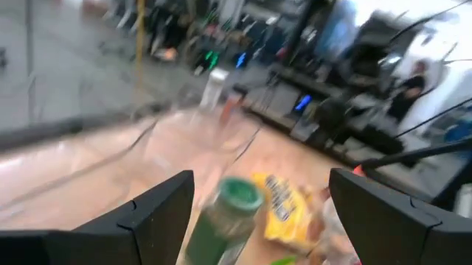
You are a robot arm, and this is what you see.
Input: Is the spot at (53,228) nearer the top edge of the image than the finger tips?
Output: No
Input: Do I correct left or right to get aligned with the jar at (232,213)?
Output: Left
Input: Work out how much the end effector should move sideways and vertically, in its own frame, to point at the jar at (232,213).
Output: Left by 1.5 centimetres; down by 7.8 centimetres
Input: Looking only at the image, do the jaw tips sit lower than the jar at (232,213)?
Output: No
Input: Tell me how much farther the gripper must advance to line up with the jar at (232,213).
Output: 7.3 centimetres
